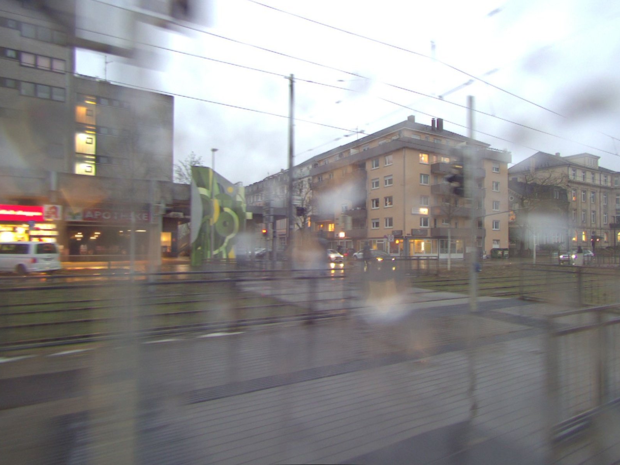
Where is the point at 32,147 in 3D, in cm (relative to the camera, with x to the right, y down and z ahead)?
(-2700, -797, 3797)

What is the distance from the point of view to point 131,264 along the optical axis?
14.1m

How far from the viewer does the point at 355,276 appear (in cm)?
1587

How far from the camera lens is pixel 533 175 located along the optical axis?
7360 centimetres

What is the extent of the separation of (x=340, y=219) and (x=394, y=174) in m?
31.7

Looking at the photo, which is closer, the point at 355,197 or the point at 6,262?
the point at 6,262

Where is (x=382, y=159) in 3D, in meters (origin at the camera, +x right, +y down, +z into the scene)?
(10.13, -9.80, 52.82)

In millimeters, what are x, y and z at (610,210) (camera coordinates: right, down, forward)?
(5409, -373, 6712)

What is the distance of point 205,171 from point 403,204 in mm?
26353

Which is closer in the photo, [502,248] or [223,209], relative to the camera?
[223,209]

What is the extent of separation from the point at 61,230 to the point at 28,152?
9.76m

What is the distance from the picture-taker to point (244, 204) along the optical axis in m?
35.1

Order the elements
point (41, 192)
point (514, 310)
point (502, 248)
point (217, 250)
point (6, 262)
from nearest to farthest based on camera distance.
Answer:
point (514, 310)
point (6, 262)
point (41, 192)
point (217, 250)
point (502, 248)

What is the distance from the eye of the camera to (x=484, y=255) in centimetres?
4607

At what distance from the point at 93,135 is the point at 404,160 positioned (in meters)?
38.8

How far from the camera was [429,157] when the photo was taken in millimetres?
51464

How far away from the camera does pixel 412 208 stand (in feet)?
163

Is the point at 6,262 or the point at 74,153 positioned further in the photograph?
the point at 74,153

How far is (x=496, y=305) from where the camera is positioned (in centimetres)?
827

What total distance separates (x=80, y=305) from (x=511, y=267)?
23578 mm

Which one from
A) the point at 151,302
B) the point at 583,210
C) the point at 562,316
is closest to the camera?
the point at 562,316

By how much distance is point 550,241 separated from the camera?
59101mm

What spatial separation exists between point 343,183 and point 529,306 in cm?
5345
